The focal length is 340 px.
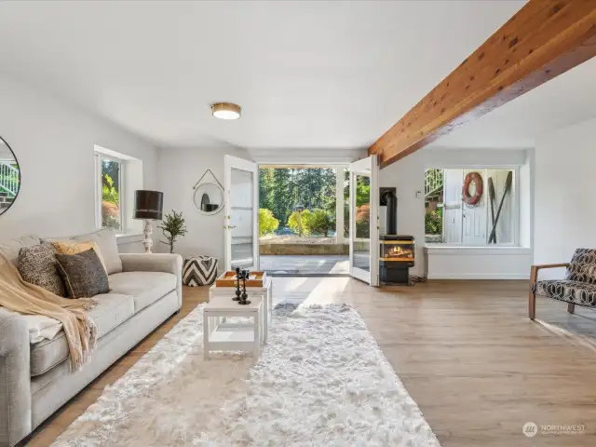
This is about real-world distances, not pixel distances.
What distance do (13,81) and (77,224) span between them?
1.53 m

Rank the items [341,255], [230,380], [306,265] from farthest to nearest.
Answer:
1. [341,255]
2. [306,265]
3. [230,380]

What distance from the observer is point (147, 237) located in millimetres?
4574

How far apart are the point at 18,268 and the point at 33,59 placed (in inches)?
61.6

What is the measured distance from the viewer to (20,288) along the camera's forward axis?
228cm

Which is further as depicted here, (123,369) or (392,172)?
(392,172)

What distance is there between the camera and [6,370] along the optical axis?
158cm

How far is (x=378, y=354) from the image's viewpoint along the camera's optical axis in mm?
2639

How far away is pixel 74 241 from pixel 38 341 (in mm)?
1471

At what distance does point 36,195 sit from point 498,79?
390 centimetres

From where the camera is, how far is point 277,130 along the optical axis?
4723mm

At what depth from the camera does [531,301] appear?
142 inches

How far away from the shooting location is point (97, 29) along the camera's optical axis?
7.04 ft

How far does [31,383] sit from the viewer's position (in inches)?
66.9

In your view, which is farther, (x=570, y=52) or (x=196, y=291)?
(x=196, y=291)

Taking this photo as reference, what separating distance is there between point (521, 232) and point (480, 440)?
215 inches

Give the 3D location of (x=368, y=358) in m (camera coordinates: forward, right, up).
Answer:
(2.57, 0.53, -1.01)

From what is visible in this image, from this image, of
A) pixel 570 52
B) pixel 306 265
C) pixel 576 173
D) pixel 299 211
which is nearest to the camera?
pixel 570 52

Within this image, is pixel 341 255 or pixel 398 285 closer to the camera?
pixel 398 285

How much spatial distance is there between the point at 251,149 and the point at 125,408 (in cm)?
471

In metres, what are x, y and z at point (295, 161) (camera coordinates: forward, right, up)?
(6.09, -0.04, 1.10)

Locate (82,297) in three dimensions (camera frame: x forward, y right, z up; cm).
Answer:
(251, -158, -54)

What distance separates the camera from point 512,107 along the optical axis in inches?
147
